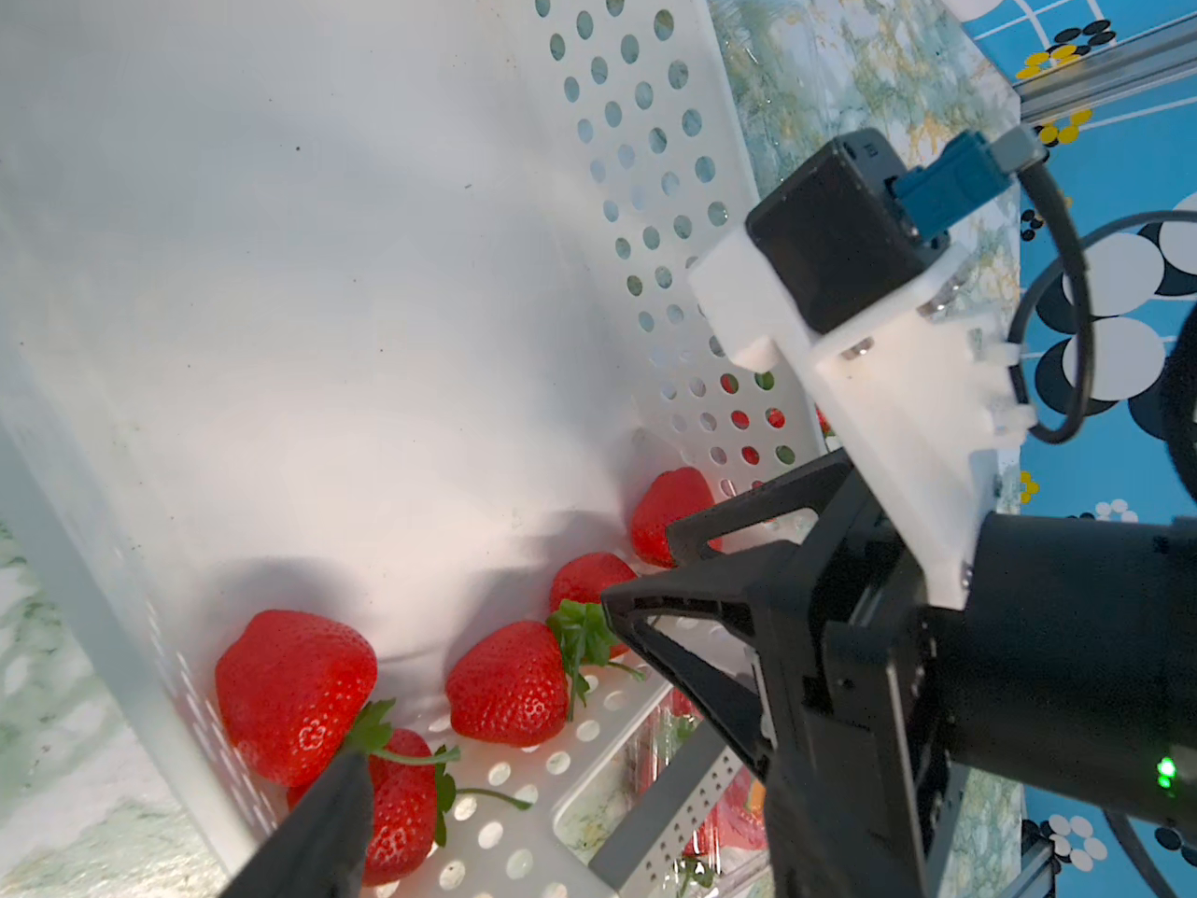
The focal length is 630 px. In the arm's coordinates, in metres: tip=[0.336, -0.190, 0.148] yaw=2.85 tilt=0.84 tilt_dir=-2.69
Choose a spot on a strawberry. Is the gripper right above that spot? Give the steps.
Strawberry: pixel (299, 669)
Where the gripper would land: (306, 635)
Gap right in the picture ≈ -0.003 m
Gap up in the picture ≈ -0.007 m
Picture right, in the arm's axes = (cos(yaw), sin(yaw)) = (cos(2.85), sin(2.85)) = (-0.958, 0.287)
Picture up, in the arm's axes = (-sin(yaw), cos(yaw)) = (-0.287, -0.958)
Move = gap right × picture right + gap up × picture up = -0.003 × (-0.958, 0.287) + (-0.007) × (-0.287, -0.958) = (0.005, 0.006) m
New position = tip + move = (0.336, -0.190) + (0.005, 0.006) = (0.341, -0.184) m
Distance to move = √(0.005² + 0.006²) = 0.008 m
Lined up (within 0.02 m)? 0.008 < 0.02, so yes
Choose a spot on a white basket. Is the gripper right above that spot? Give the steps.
White basket: pixel (224, 203)
Where the gripper would land: (306, 635)
Gap right in the picture ≈ -0.021 m
Gap up in the picture ≈ 0.121 m
Picture right, in the arm's axes = (cos(yaw), sin(yaw)) = (cos(2.85), sin(2.85)) = (-0.958, 0.287)
Picture up, in the arm's axes = (-sin(yaw), cos(yaw)) = (-0.287, -0.958)
Move = gap right × picture right + gap up × picture up = -0.021 × (-0.958, 0.287) + 0.121 × (-0.287, -0.958) = (-0.015, -0.122) m
New position = tip + move = (0.336, -0.190) + (-0.015, -0.122) = (0.321, -0.312) m
Distance to move = √((-0.015)² + (-0.122)²) = 0.123 m
Lined up (within 0.02 m)? 0.123 ≥ 0.02, so no
